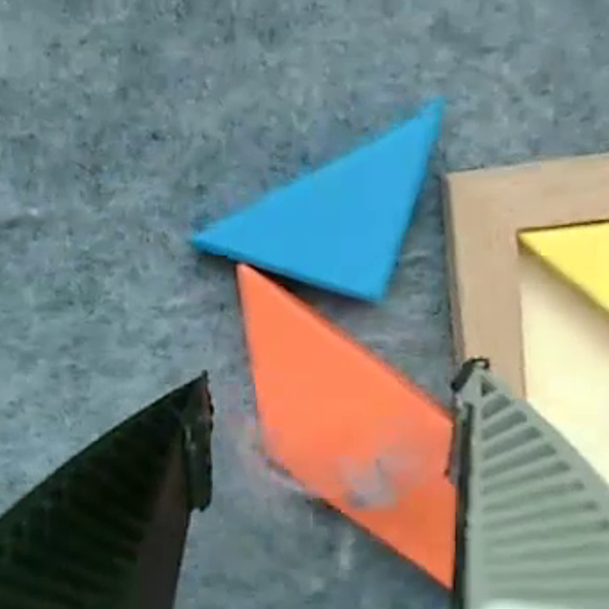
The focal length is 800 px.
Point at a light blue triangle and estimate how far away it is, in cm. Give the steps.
Pixel: (336, 213)
Opposite edges: (316, 168), (385, 291)
Apparent size = √((385 − 316)² + (291 − 168)²) = 141 px
Real size ≈ 2.3 cm
Distance from the camera = focal length × real size / apparent size = 800 × 2.3 / 141 = 13.0 cm
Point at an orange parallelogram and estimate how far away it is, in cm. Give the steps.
Pixel: (354, 436)
Opposite edges: (300, 484), (388, 367)
Apparent size = √((388 − 300)² + (484 − 367)²) = 146 px
Real size ≈ 2.6 cm
Distance from the camera = focal length × real size / apparent size = 800 × 2.6 / 146 = 14.2 cm
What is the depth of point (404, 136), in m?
0.130
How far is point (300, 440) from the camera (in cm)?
14.0
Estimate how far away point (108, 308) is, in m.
0.147
